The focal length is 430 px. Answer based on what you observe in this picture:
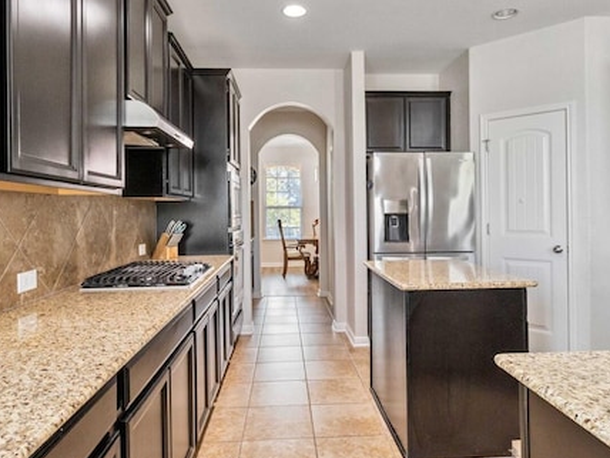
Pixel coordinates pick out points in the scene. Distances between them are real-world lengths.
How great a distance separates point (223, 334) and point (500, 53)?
3.29 m

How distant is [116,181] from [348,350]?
271 centimetres

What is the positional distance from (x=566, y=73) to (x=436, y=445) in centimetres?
303

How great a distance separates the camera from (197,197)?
11.8 feet

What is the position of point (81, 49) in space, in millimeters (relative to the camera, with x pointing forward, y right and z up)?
(1518, -802, 646)

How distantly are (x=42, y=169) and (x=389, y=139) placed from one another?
3.47 meters

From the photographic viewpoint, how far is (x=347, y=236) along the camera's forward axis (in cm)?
436

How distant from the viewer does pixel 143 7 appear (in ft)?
7.18

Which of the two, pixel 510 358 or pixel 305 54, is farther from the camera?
pixel 305 54

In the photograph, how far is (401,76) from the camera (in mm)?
4603

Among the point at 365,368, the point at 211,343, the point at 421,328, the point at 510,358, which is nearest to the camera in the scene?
the point at 510,358

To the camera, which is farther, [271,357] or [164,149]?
[271,357]

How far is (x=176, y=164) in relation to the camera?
304 cm

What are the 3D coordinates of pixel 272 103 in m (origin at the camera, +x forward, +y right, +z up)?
(4.43, -0.34, 1.31)

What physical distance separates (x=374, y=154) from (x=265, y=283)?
422 centimetres

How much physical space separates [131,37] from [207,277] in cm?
128

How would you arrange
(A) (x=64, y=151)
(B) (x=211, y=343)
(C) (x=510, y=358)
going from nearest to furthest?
(C) (x=510, y=358) < (A) (x=64, y=151) < (B) (x=211, y=343)

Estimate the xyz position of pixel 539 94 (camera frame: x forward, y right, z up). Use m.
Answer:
(3.56, 1.94, 1.11)

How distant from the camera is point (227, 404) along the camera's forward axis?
279 centimetres

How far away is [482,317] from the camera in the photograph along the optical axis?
208 centimetres

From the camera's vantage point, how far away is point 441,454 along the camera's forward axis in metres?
2.11

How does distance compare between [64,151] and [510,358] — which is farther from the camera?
[64,151]

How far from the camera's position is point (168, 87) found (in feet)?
8.91
